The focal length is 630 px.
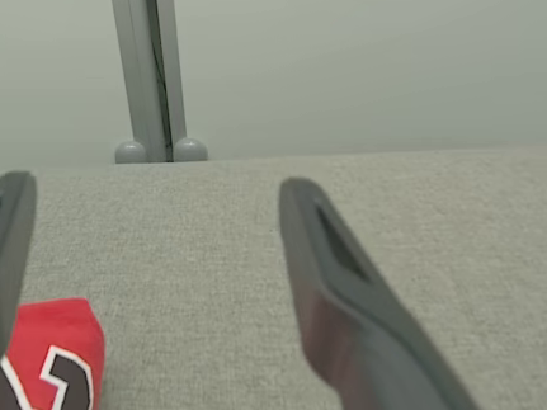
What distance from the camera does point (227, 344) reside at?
26.6cm

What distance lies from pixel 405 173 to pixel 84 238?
0.672 feet

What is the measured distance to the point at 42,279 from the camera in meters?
0.300

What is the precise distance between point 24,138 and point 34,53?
11.4cm

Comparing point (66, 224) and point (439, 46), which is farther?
point (439, 46)

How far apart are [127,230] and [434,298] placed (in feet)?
0.529

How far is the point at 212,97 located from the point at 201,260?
41.6cm

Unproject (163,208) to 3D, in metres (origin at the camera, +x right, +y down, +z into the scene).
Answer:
(-0.066, 0.002, 0.365)

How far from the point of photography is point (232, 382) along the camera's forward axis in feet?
0.814

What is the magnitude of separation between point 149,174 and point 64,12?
0.327 meters

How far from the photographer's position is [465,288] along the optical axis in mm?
302

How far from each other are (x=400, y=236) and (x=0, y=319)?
0.276 metres

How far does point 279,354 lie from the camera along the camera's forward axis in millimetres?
262

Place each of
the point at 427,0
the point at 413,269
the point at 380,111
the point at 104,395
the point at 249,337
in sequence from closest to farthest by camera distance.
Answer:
the point at 104,395 → the point at 249,337 → the point at 413,269 → the point at 427,0 → the point at 380,111

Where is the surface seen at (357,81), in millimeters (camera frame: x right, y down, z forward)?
(89, -135, 695)

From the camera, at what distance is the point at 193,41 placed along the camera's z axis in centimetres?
66.6

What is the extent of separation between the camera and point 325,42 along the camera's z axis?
0.669 m

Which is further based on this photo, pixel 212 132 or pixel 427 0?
pixel 212 132

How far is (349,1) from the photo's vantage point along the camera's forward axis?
64.7 cm

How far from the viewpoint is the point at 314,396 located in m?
0.245

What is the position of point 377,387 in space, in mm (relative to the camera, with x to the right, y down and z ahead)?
(11, 21, 75)

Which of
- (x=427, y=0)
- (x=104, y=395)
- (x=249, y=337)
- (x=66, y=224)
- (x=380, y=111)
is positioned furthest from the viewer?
(x=380, y=111)

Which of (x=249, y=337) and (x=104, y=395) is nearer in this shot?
(x=104, y=395)
